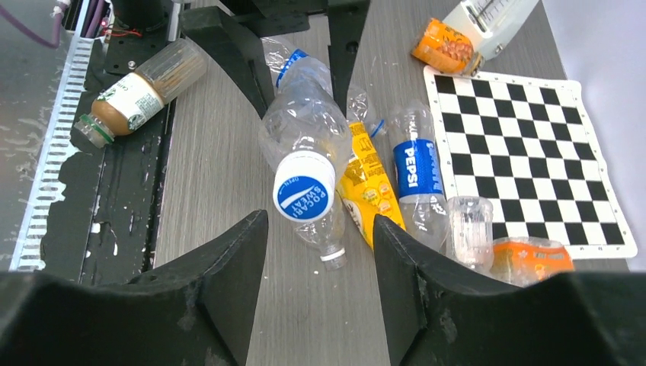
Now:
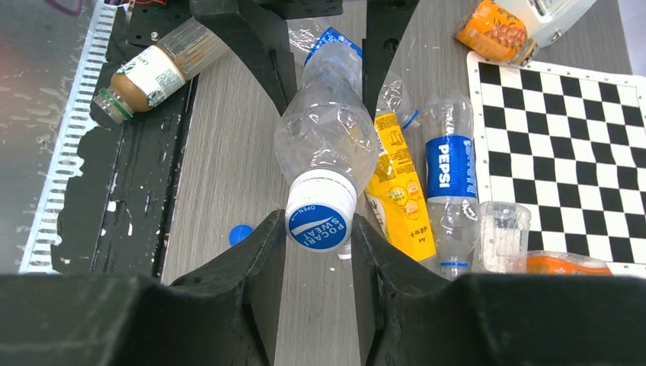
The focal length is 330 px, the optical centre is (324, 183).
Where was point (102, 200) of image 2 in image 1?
[86, 222]
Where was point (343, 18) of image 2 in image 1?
[309, 39]
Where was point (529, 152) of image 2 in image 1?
[486, 152]
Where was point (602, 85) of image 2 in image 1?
[542, 89]
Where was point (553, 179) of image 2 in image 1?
[510, 175]
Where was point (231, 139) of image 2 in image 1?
[211, 156]
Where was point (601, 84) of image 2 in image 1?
[542, 89]
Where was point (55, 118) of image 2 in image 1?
[34, 146]
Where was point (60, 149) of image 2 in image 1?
[41, 176]
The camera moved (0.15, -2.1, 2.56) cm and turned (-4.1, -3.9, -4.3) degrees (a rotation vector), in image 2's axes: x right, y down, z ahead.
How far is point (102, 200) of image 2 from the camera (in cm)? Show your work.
Same point in image 1: (86, 222)
Lens distortion: small
Corrected for the turn = (86, 222) rotated by (4.1, 3.9, 4.3) degrees = (118, 181)
Disparity in y = 181 - 200 = -19 px
Pixels from centre = 181 - 183 = -2 px
Depth = (focal length * move down - pixels from centre * move ahead) / disparity = (330 * (-2.1) - (-2) * 2.56) / (-19) = (-693 - (-5.12)) / (-19) = -687.88 / (-19) = 36.2 cm
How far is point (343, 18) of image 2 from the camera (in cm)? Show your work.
Same point in image 1: (309, 39)
Lens distortion: small
Corrected for the turn = (309, 39) rotated by (4.1, 3.9, 4.3) degrees = (343, 10)
Disparity in y = 10 - 18 = -8 px, too small to triangulate
Depth ≈ 48.5 cm
